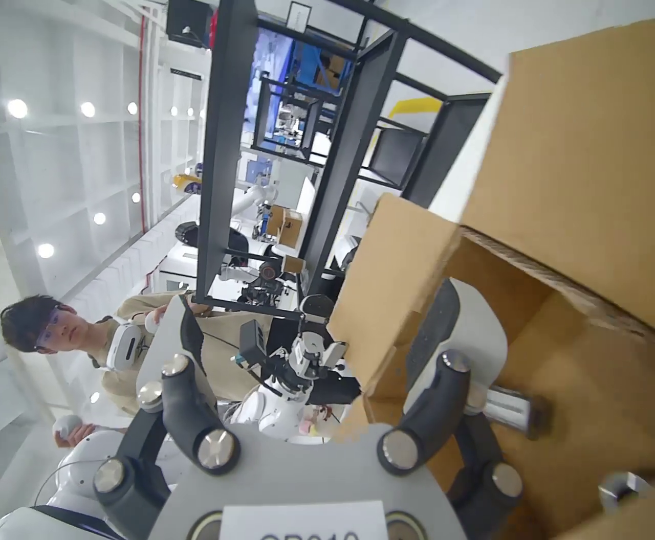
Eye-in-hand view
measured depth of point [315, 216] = 94.8 cm
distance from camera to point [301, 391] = 42.4 cm
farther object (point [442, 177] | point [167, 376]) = Point [442, 177]
